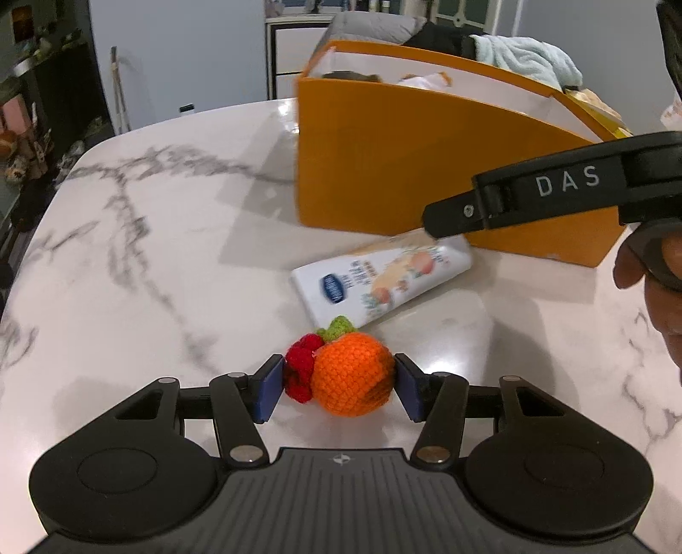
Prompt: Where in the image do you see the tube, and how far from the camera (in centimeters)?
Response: (384,281), 19.5 cm

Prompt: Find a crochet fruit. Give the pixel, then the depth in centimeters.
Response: (352,373), 12.5 cm

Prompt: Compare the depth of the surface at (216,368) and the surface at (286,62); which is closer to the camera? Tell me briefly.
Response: That's the surface at (216,368).

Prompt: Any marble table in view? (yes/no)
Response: Yes

